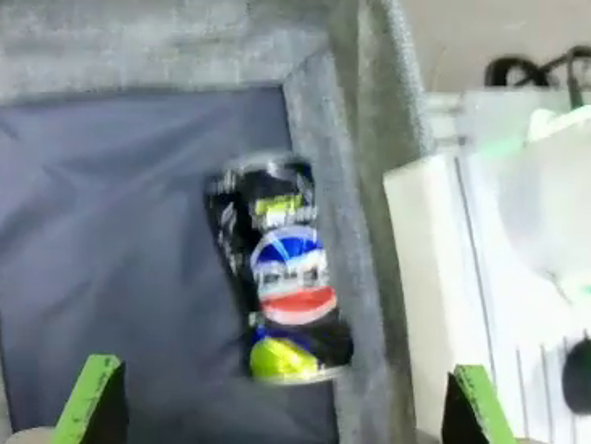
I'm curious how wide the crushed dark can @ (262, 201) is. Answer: 44 millimeters.
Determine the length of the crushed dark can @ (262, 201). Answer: 102 millimeters.
